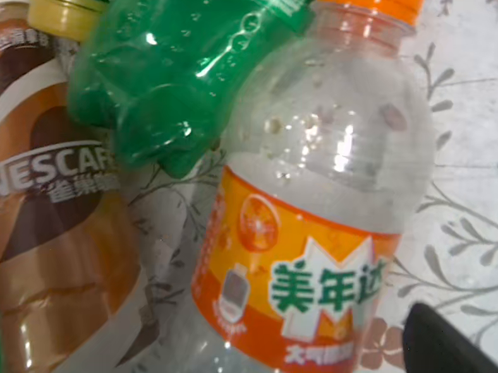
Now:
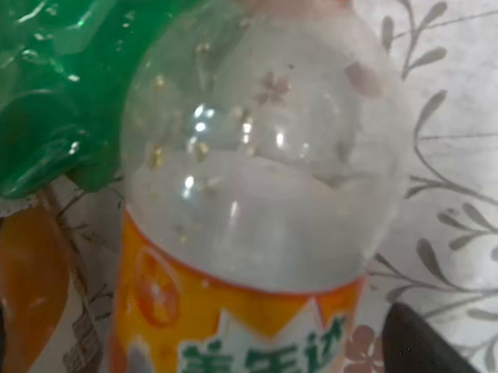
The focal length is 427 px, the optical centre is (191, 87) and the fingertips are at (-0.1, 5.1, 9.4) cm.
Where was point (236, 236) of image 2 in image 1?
[318, 190]
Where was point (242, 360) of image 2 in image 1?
[318, 277]
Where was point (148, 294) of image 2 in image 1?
[250, 229]
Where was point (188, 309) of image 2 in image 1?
[283, 236]
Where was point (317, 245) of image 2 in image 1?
[374, 202]
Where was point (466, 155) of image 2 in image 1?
[464, 181]
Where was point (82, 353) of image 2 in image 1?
[151, 313]
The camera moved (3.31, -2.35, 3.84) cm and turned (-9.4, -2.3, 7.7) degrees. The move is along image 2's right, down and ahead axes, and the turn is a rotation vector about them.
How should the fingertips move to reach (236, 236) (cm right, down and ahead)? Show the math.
In image 1: (318, 190)
Lens distortion: small
Corrected for the turn = (318, 190) rotated by (9.4, 2.3, -7.7) degrees = (342, 100)
Disparity in y = 100 - 236 = -136 px
Pixels from centre = 100 - 87 = 13 px
Depth = (focal length * move down - pixels from centre * move ahead) / disparity = (427 * (-2.35) - 13 * 3.84) / (-136) = (-1003.45 - 49.92) / (-136) = -1053.37 / (-136) = 7.7 cm
Right of the camera ~ 0.8 cm
Down from the camera ~ 2.5 cm
Offset = (right, down, depth) - fingertips = (0.8, 2.5, 7.7) - (-0.1, 5.1, 9.4) = (0.9, -2.6, -1.7) cm
Between the fingers? no
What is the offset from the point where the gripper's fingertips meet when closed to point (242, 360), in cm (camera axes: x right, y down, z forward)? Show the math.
In image 1: (318, 277)
Lens distortion: small
Corrected for the turn = (318, 277) rotated by (9.4, 2.3, -7.7) degrees = (348, 182)
Disparity in y = 182 - 360 = -178 px
Pixels from centre = 182 - 87 = 95 px
Depth = (focal length * move down - pixels from centre * move ahead) / disparity = (427 * (-2.35) - 95 * 3.84) / (-178) = (-1003.45 - 364.8) / (-178) = -1368.25 / (-178) = 7.7 cm
Right of the camera ~ 0.9 cm
Down from the camera ~ 4.6 cm
Offset = (right, down, depth) - fingertips = (0.9, 4.6, 7.7) - (-0.1, 5.1, 9.4) = (1.0, -0.5, -1.7) cm
Between the fingers? maybe
